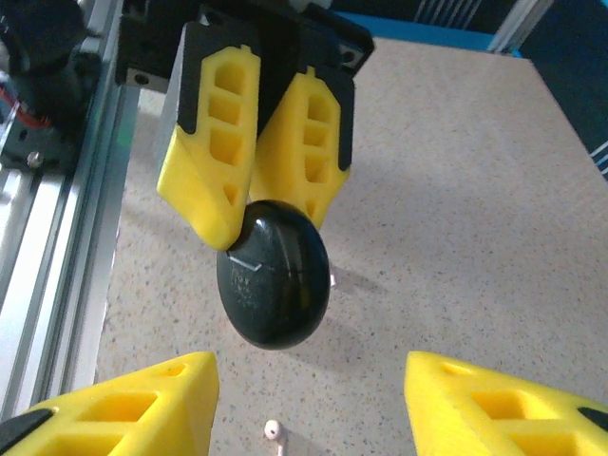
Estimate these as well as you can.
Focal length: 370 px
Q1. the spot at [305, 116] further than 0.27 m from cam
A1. no

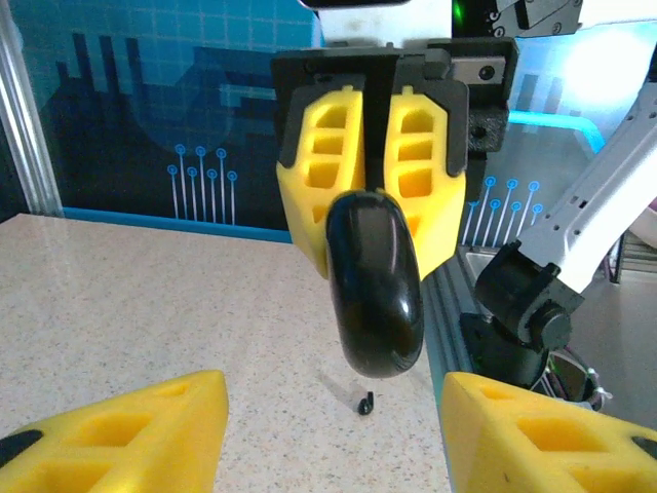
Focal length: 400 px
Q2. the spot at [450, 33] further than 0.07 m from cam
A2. yes

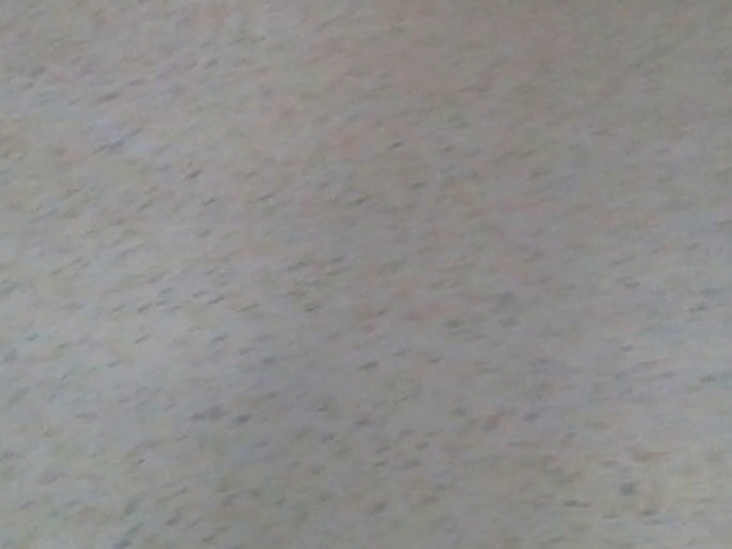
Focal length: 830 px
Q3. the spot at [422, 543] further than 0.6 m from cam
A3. no

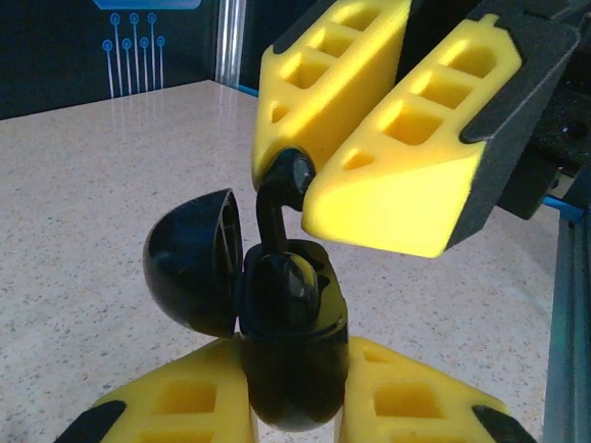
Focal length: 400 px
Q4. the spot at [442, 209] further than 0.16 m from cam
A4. no

